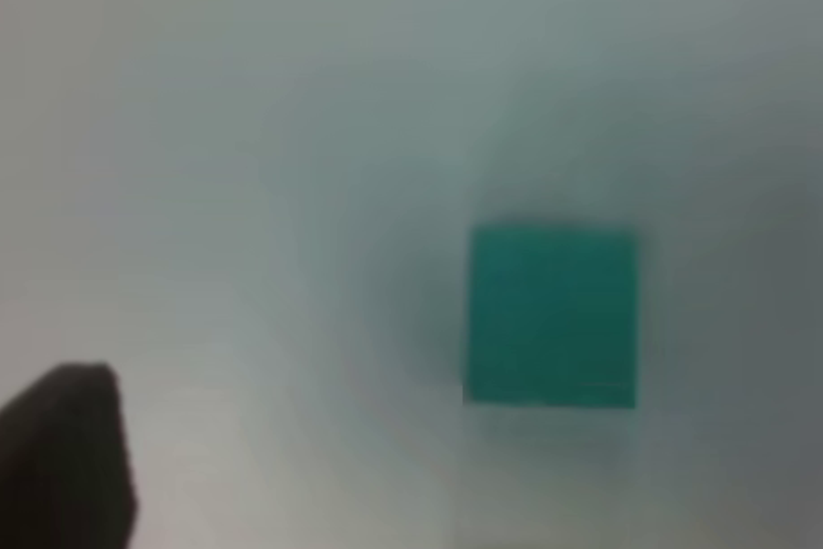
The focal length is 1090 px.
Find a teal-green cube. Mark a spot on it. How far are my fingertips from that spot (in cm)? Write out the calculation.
Where the fingertips would meet: at (488, 400), depth ≈ 12.0 cm
Teal-green cube: at (553, 316), depth ≈ 25.4 cm
Forward = object depth - fingertip depth = 25.4 - 12.0 = 13.4 cm
Right of the fingertips ≈ 1.8 cm
Down from the fingertips ≈ 1.4 cm
Distance = √(forward² + right² + down²) = √(13.4² + 1.8² + 1.4²) = 13.6 cm
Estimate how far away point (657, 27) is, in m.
0.31
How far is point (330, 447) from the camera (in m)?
0.28
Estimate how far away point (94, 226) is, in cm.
29.1
